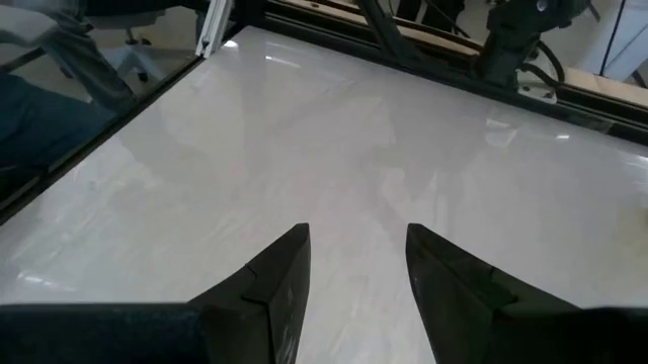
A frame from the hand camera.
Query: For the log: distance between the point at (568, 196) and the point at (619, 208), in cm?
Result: about 5.5 cm
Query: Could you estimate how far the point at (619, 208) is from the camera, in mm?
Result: about 349 mm
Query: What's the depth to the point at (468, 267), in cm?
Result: about 7.4 cm
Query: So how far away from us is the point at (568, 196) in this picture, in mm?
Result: about 350 mm
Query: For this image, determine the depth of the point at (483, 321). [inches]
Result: about 2.5 in
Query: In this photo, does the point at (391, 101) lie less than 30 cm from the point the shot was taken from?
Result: no
